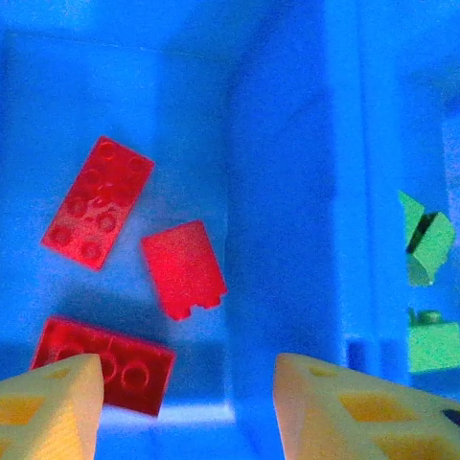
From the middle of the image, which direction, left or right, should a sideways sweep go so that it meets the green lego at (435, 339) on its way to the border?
right
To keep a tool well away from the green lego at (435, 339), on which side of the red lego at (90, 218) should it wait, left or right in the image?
left
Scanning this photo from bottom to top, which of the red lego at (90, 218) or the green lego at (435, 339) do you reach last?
the red lego
